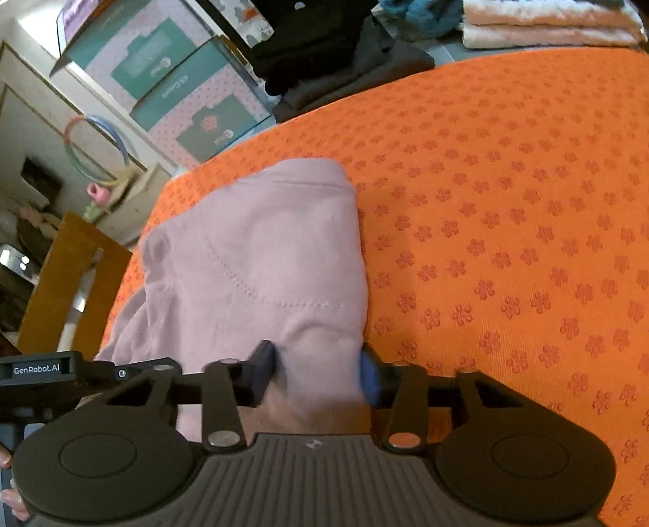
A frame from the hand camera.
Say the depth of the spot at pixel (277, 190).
Approximately 17.8 centimeters
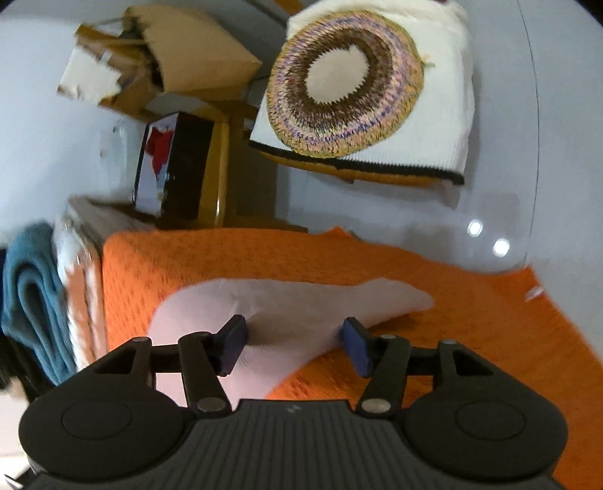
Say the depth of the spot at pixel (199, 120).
Approximately 68.2 centimeters
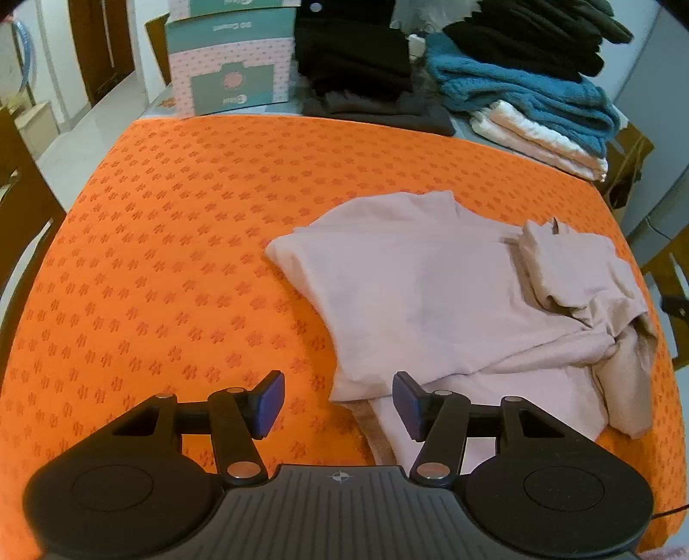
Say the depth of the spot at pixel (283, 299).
Approximately 24.6 centimeters
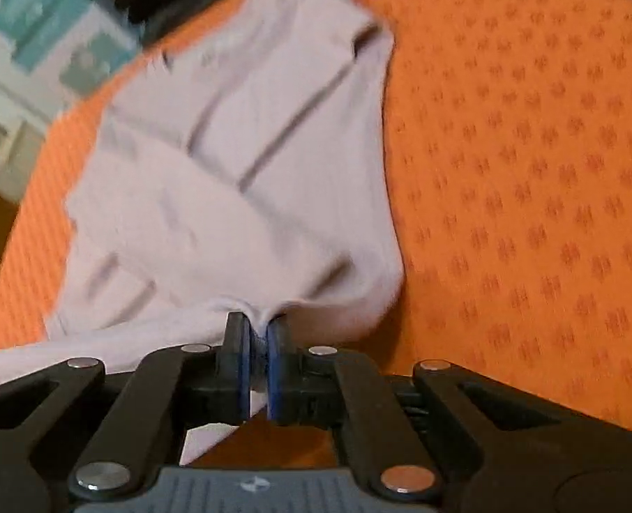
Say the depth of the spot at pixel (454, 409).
Approximately 7.7 centimeters
